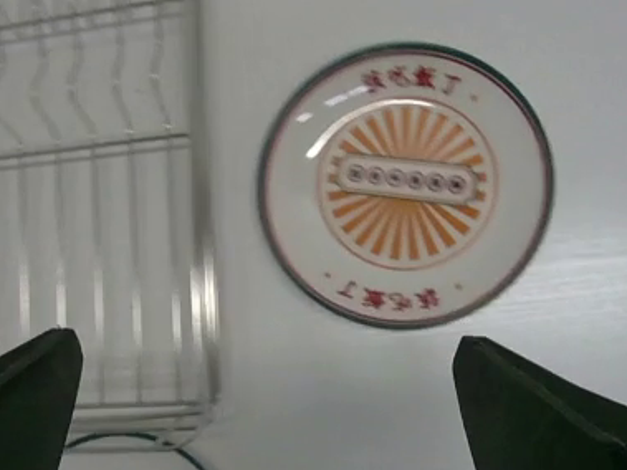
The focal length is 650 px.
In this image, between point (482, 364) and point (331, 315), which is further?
point (331, 315)

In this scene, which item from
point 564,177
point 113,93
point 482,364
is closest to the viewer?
point 482,364

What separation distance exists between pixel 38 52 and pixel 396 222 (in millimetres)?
323

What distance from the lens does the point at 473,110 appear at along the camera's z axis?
1.538 ft

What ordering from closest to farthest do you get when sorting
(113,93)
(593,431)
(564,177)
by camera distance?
1. (593,431)
2. (564,177)
3. (113,93)

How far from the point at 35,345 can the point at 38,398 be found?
0.012 metres

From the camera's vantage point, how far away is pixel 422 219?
1.514ft

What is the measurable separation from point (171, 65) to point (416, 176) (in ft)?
0.683

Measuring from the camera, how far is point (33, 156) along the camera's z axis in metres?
0.511

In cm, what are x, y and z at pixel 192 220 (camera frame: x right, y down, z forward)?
(-9.1, -1.0, 48.4)

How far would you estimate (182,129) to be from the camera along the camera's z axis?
495mm

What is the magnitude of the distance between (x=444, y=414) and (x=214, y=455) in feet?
0.537

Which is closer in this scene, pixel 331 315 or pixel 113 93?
pixel 331 315

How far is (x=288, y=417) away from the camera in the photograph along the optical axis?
45.4 centimetres

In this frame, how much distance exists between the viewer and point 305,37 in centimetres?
49.5

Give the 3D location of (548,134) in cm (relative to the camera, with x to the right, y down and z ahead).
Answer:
(16.1, -6.9, 46.0)

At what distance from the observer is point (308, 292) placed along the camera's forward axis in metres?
0.463

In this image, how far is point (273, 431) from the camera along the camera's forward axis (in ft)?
1.491

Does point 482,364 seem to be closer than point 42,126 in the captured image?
Yes

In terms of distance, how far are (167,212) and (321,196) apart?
11.7cm

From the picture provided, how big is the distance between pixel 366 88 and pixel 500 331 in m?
0.196

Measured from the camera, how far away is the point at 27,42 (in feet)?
1.729

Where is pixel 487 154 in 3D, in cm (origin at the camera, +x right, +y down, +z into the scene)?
(12.0, -5.6, 46.3)
